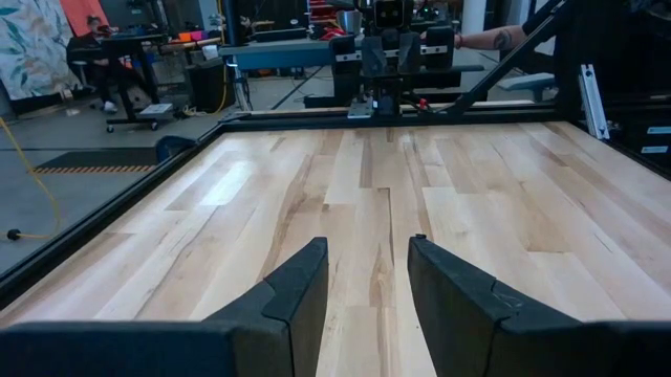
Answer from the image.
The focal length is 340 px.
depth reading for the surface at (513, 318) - 2.3 inches
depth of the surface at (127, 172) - 115.4 inches
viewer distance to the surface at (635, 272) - 12.0 inches
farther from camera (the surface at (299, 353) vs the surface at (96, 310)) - the surface at (96, 310)
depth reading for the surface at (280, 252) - 14.6 inches
